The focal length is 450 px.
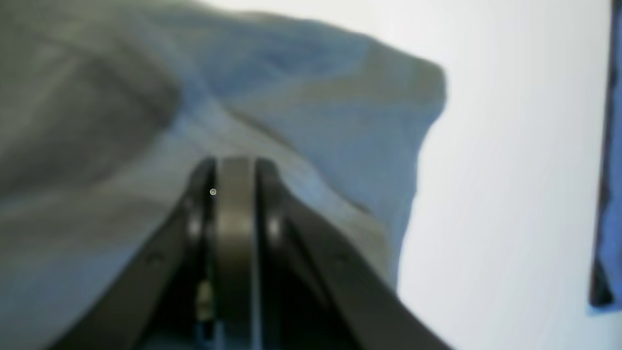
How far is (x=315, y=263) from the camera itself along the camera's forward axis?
0.082m

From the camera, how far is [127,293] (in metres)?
0.070

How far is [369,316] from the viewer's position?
7.0cm

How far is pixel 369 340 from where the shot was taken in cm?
6.5
